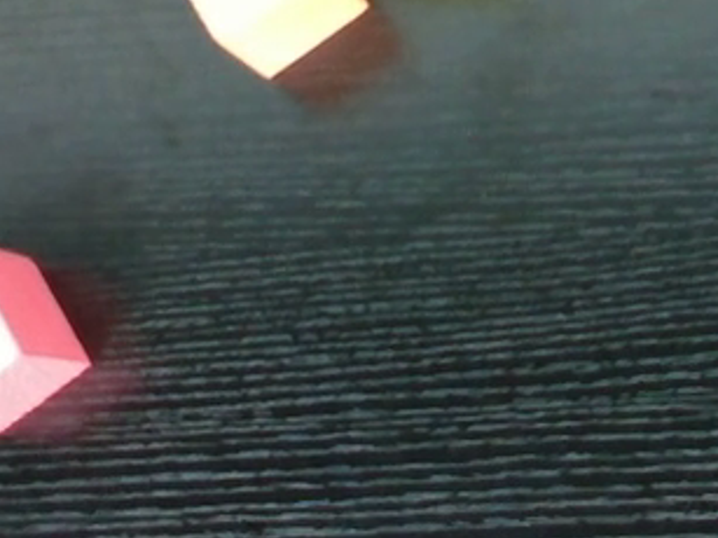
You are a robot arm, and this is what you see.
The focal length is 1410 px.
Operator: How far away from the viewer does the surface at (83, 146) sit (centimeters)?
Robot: about 41.2cm
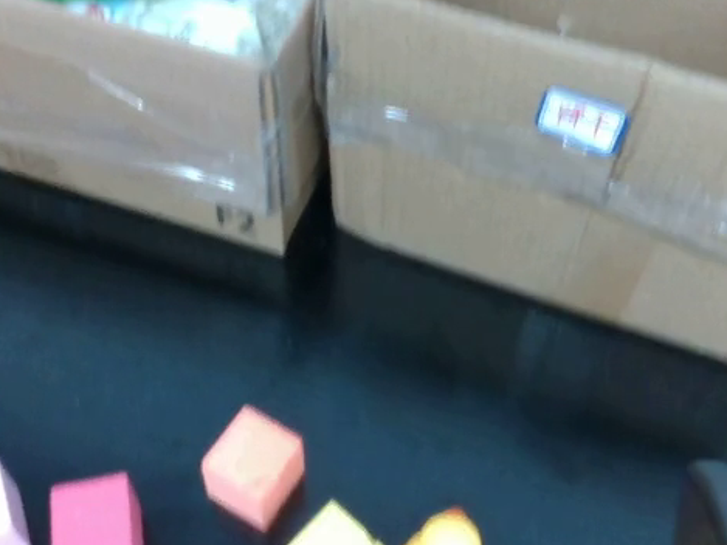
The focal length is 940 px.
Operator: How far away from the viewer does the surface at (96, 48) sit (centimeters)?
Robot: about 47.3cm
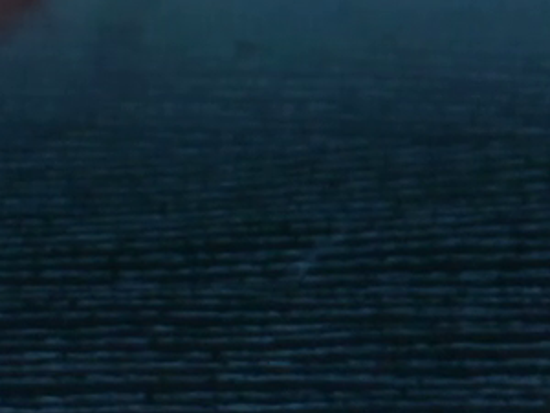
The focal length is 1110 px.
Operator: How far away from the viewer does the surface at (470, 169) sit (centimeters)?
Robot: about 35.8cm
